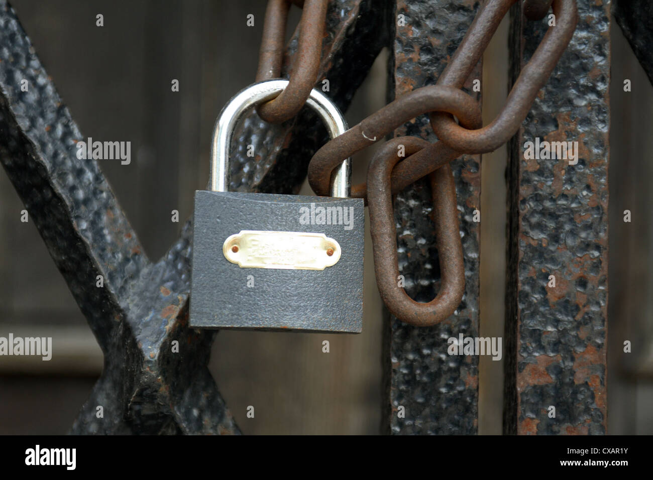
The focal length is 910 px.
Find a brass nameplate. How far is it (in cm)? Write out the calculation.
Location: (281, 251)
Opposite edges: (222, 248), (339, 252)
Size in pixels = √((339 - 222)² + (252 - 248)²) = 117 px
Real size ≈ 3.4 cm
Distance = focal length × real size / size in pixels = 910 × 3.4 / 117 = 26.4 cm
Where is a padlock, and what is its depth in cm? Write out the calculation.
Location: (276, 242)
Opposite edges: (256, 84), (287, 330)
Size in pixels = √((287 - 256)² + (330 - 84)²) = 248 px
Real size ≈ 7.3 cm
Distance = focal length × real size / size in pixels = 910 × 7.3 / 248 = 26.8 cm
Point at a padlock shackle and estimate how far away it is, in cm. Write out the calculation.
Location: (261, 97)
Opposite edges: (214, 127), (343, 132)
Size in pixels = √((343 - 214)² + (132 - 127)²) = 129 px
Real size ≈ 3.9 cm
Distance = focal length × real size / size in pixels = 910 × 3.9 / 129 = 27.5 cm
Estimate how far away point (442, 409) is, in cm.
29.2
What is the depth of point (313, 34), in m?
0.268
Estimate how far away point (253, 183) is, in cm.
29.9
